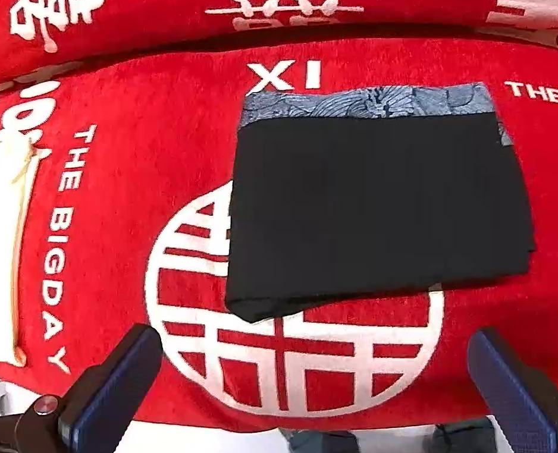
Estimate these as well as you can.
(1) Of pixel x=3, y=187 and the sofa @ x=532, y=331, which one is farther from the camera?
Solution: Pixel x=3, y=187.
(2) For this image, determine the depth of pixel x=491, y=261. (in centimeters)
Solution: Approximately 27.5 centimeters.
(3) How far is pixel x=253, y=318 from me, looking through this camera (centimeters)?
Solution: Approximately 32.7 centimeters.
